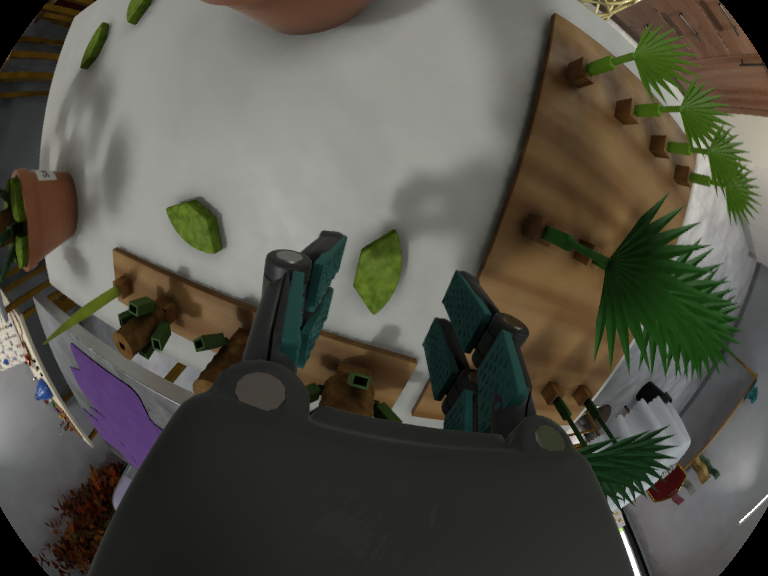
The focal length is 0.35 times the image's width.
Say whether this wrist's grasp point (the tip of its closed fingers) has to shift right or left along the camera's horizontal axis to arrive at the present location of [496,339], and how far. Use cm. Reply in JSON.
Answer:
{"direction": "right", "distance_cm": 3.8}

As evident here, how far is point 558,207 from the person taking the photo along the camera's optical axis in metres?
0.20

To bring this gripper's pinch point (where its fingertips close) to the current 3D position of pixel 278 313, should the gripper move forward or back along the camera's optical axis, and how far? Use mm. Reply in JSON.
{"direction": "back", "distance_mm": 72}

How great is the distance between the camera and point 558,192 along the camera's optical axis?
0.631 ft

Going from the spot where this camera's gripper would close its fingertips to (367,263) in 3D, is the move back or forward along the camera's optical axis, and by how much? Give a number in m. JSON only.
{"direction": "forward", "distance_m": 0.085}

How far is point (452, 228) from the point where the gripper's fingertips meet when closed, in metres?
0.12

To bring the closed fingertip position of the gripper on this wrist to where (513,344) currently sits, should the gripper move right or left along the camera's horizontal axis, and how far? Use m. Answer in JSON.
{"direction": "right", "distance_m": 0.040}

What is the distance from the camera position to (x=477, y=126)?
0.18m

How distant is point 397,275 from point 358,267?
0.107 feet

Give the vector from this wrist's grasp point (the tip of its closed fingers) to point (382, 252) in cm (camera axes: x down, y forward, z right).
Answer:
(-3.8, 8.2, -0.3)

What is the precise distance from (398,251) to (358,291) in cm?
4.8

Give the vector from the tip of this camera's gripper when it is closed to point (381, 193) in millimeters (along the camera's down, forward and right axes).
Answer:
(-88, 80, -4)

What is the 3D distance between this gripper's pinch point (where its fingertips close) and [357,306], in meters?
0.12

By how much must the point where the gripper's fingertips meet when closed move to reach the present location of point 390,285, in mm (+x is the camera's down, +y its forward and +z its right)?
(-12, 93, 3)

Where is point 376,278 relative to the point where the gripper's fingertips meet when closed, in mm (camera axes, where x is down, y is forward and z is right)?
(-18, 90, -8)

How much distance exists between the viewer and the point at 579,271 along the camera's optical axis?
22.2 cm

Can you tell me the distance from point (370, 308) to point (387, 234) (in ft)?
0.21

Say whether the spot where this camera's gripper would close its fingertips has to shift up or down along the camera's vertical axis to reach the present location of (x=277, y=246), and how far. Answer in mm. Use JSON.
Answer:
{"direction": "up", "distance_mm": 48}

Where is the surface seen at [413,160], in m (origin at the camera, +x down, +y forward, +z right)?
(-0.103, 0.197, 0.024)

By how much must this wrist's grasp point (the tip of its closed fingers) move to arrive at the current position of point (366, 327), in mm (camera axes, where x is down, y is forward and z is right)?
(28, 131, -19)
